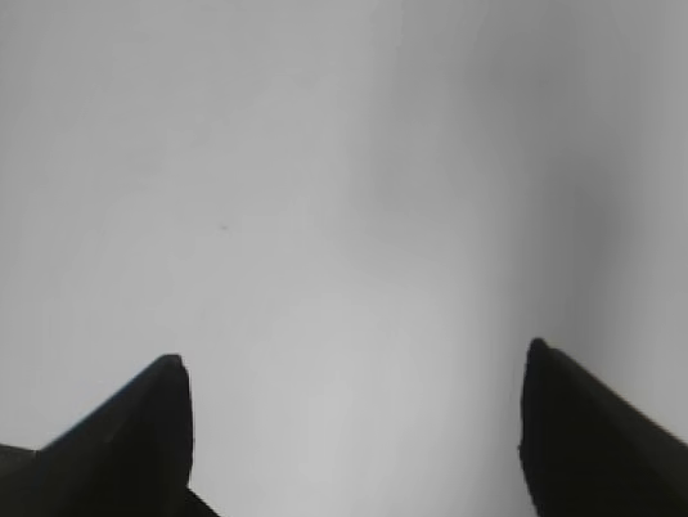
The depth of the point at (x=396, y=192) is 33.2cm.
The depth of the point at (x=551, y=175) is 32.2cm.
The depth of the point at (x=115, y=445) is 8.7cm.
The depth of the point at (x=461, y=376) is 32.5cm.
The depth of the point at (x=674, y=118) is 31.6cm.
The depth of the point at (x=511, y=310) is 32.3cm.
